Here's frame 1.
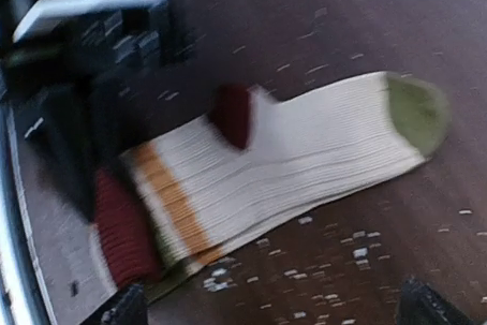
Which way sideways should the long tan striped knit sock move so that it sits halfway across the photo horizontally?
left

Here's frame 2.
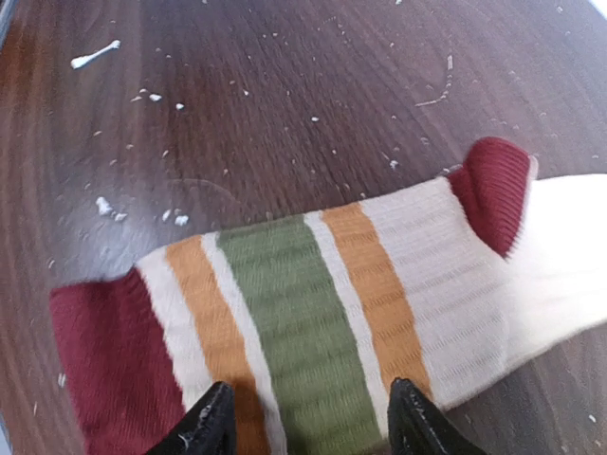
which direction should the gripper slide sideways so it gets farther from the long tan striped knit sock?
left

